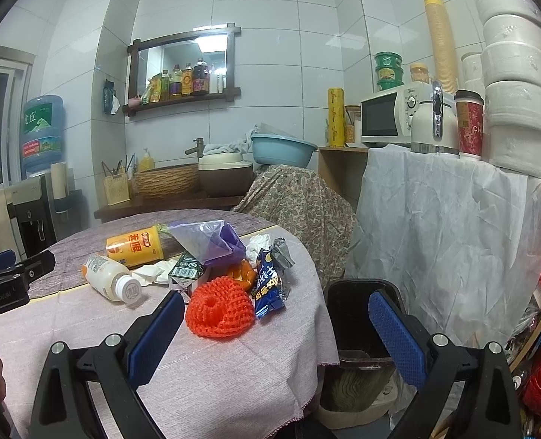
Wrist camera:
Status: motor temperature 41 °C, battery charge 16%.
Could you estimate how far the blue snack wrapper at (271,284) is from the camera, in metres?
Approximately 0.268 m.
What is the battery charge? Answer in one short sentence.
The battery charge is 16%.
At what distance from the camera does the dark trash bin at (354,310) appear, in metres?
The depth is 0.627 m.
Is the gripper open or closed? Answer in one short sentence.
The gripper is open.
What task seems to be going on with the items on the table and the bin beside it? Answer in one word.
Cleaning
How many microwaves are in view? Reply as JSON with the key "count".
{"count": 1}
